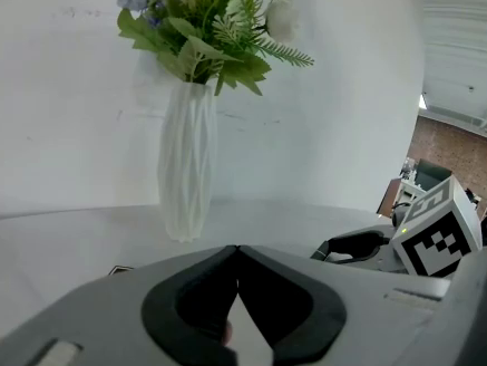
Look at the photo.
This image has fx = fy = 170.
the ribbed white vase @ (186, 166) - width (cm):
6.4
